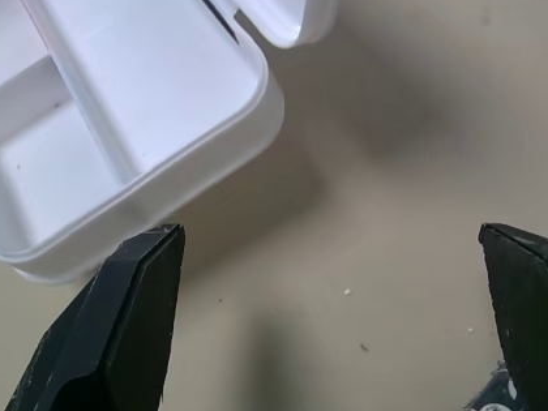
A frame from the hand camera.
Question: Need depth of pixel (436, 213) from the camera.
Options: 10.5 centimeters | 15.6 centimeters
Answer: 15.6 centimeters

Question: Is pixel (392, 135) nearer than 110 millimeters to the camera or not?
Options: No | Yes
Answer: No

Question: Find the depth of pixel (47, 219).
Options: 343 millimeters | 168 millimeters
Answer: 168 millimeters

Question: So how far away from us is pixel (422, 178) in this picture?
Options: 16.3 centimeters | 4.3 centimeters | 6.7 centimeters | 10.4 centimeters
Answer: 16.3 centimeters

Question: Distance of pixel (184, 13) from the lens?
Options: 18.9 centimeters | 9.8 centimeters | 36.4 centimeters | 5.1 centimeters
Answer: 18.9 centimeters

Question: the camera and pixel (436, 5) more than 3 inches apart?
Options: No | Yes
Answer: Yes

